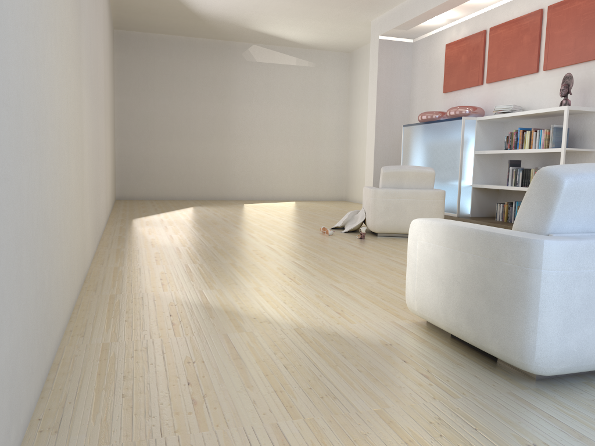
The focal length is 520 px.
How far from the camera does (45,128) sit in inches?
76.7

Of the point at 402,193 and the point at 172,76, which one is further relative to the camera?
the point at 172,76

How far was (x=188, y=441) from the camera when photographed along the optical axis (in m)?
1.51

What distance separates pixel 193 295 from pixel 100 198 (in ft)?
8.99

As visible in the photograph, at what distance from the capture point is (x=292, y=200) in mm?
12426

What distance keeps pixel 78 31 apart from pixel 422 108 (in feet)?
23.5

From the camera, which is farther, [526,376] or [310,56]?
[310,56]

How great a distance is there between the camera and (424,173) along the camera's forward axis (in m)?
6.08

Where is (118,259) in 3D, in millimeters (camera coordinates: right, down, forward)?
(-1489, 307, 4294)

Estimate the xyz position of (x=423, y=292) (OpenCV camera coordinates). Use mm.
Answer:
(623, 342, 2539)

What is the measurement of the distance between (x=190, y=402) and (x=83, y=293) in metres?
1.71

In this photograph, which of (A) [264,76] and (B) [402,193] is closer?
(B) [402,193]

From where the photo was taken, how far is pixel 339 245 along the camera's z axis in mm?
5415

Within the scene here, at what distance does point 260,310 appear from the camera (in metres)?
2.90

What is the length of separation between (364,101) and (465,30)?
377cm

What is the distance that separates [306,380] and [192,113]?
33.7 feet

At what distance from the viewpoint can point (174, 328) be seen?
253 cm

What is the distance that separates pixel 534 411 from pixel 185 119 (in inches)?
420

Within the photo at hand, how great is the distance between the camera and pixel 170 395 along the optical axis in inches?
71.1

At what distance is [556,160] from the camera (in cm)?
642

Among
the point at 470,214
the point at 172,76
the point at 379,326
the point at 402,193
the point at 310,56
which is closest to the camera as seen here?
the point at 379,326

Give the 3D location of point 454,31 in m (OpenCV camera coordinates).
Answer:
(2.57, -3.13, 8.41)

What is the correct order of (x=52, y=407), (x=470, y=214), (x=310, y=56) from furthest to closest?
1. (x=310, y=56)
2. (x=470, y=214)
3. (x=52, y=407)
